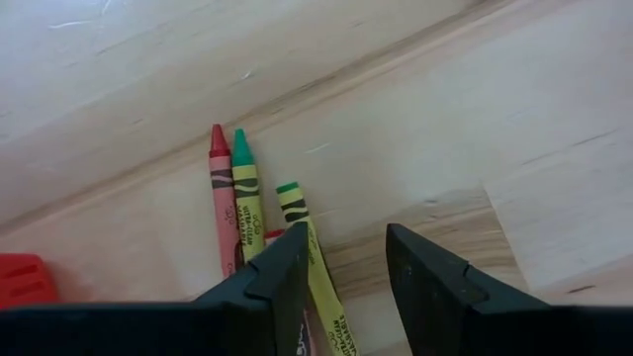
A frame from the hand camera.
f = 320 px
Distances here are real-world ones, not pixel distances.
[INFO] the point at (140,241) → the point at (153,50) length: 0.076 meters
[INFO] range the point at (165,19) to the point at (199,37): 0.016 meters
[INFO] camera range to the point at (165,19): 0.125 meters
